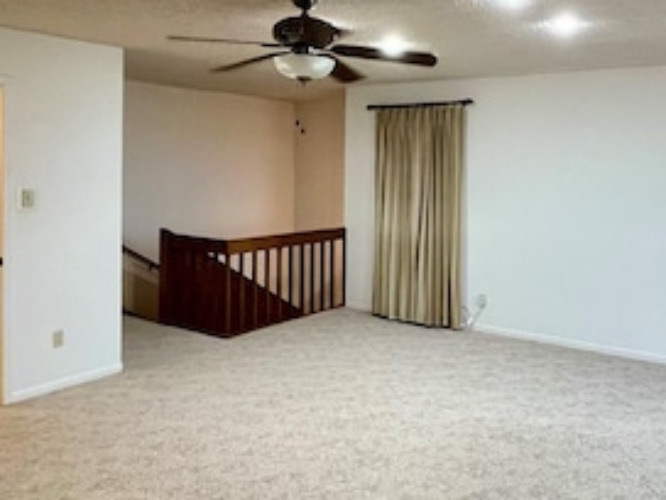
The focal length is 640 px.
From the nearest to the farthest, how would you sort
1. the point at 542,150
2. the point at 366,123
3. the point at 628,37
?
the point at 628,37 → the point at 542,150 → the point at 366,123

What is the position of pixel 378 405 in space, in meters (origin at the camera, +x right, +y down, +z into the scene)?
(0.33, 0.97, 4.31)

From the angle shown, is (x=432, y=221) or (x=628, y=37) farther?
(x=432, y=221)

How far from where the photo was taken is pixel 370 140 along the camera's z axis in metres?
6.76

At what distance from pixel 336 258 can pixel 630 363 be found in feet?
10.6

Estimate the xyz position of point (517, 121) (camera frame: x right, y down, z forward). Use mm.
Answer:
(1737, -1214, 5662)

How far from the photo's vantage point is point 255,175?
26.7 feet

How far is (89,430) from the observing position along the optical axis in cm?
402

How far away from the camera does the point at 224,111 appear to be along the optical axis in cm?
761

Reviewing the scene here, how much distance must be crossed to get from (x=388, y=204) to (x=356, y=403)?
2695 millimetres

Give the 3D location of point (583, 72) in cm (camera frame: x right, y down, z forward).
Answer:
(221, -156, 523)

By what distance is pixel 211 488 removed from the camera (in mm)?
3279

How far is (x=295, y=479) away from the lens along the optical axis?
11.0ft

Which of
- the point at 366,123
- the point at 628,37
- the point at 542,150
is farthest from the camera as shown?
the point at 366,123

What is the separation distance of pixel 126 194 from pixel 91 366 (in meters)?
2.51

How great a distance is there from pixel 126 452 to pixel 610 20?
3584mm

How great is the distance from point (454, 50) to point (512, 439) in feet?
8.68

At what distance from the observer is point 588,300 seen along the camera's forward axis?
215 inches

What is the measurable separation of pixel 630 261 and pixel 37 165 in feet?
14.9

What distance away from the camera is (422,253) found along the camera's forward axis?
20.8 ft

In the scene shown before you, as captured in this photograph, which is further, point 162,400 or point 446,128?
point 446,128

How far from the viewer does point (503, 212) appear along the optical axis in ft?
19.3

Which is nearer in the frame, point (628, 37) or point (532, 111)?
point (628, 37)
